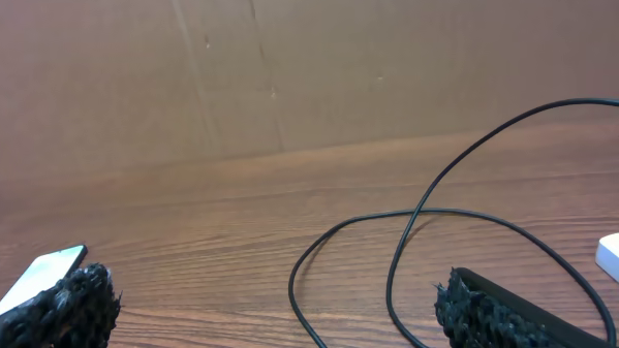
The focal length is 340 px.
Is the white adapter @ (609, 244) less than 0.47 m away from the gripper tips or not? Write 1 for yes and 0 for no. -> 1
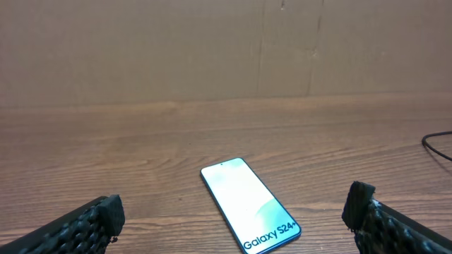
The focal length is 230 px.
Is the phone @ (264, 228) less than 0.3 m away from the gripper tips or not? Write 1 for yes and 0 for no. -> 1
